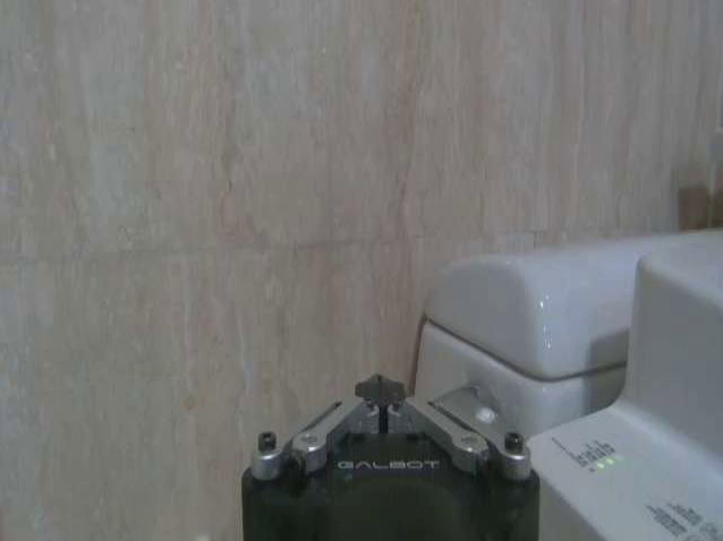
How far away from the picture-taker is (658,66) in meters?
0.593

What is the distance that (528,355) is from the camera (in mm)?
275

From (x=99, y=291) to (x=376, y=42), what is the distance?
0.286m

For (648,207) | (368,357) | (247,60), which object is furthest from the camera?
(648,207)

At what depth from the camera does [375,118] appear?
1.183 feet

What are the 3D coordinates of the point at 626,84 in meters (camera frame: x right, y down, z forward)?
(0.403, -0.213, 0.556)

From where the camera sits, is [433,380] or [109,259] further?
[433,380]

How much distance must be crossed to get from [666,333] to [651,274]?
0.028 meters

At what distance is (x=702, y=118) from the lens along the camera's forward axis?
2.126ft

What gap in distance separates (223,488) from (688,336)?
0.330 metres

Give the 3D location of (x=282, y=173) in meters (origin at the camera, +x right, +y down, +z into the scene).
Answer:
(-0.068, -0.063, 0.320)

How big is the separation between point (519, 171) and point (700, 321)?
0.909 ft

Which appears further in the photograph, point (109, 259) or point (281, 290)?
point (281, 290)

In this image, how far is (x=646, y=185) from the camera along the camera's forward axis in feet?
1.921

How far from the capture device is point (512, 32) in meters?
0.446

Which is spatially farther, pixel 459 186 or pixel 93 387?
pixel 459 186

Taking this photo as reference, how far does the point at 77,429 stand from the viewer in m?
0.256

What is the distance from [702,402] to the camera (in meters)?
0.200

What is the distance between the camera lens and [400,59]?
37.4 cm

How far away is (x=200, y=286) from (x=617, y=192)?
1.915 ft

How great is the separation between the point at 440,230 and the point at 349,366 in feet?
0.484

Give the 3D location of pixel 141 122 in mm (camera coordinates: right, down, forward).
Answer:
(-163, -82, 274)

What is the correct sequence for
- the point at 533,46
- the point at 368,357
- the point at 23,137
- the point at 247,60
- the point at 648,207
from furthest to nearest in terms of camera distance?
the point at 648,207
the point at 533,46
the point at 368,357
the point at 247,60
the point at 23,137
